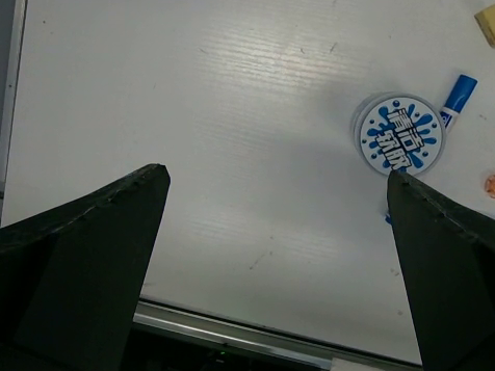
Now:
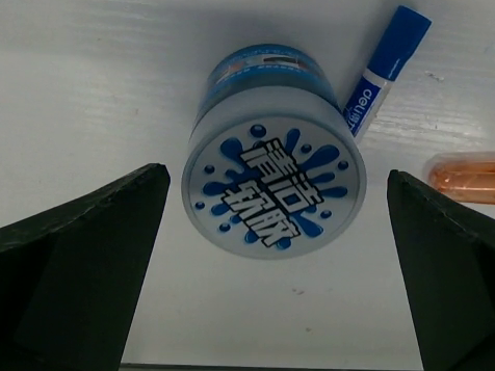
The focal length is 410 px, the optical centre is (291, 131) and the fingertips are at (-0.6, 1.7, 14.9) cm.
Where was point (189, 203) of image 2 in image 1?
[359, 139]
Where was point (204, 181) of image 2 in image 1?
[368, 127]
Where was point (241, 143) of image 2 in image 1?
[388, 109]
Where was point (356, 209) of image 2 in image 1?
[440, 153]
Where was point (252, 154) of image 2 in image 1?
[392, 115]
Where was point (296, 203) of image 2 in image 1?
[410, 145]
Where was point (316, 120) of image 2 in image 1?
[422, 101]
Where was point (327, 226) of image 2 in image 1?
[425, 161]
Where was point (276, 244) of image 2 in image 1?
[398, 170]
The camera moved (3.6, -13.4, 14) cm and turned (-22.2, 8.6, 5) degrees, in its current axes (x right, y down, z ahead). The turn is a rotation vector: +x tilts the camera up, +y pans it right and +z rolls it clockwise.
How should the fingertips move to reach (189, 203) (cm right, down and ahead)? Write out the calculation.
Match in image 1: (359, 139)
Lens distortion: small
With the camera's turn undone = (359, 139) rotated by (22.2, -8.6, -5) degrees = (292, -30)
Parallax in y = -30 - 203 = -233 px
Pixels from centre = -30 - 131 = -161 px
Depth = (focal length * move down - pixels from centre * move ahead) / parallax = (410 * (-13.4) - (-161) * 14) / (-233) = (-5494 - (-2254)) / (-233) = -3240 / (-233) = 13.9 cm
Right of the camera = (x - centre x) * depth / focal length = (189 - 291) * 13.9 / 410 = -3.5 cm
Down from the camera = (y - centre y) * depth / focal length = (203 - 131) * 13.9 / 410 = 2.4 cm
From the fingertips = (right, down, depth) - fingertips = (-3.5, 2.4, 13.9) - (-0.6, 1.7, 14.9) = (-2.9, 0.7, -1.0) cm
Would the fingertips close on that exact spot? maybe
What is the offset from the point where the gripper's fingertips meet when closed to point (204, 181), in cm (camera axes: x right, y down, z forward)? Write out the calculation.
Match in image 1: (368, 127)
Lens distortion: small
With the camera's turn undone = (368, 127) rotated by (22.2, -8.6, -5) degrees = (301, -44)
Parallax in y = -44 - 181 = -225 px
Pixels from centre = -44 - 131 = -175 px
Depth = (focal length * move down - pixels from centre * move ahead) / parallax = (410 * (-13.4) - (-175) * 14) / (-225) = (-5494 - (-2450)) / (-225) = -3044 / (-225) = 13.5 cm
Right of the camera = (x - centre x) * depth / focal length = (204 - 291) * 13.5 / 410 = -2.9 cm
Down from the camera = (y - centre y) * depth / focal length = (181 - 131) * 13.5 / 410 = 1.6 cm
From the fingertips = (right, down, depth) - fingertips = (-2.9, 1.6, 13.5) - (-0.6, 1.7, 14.9) = (-2.3, -0.1, -1.4) cm
Would the fingertips close on that exact spot? maybe
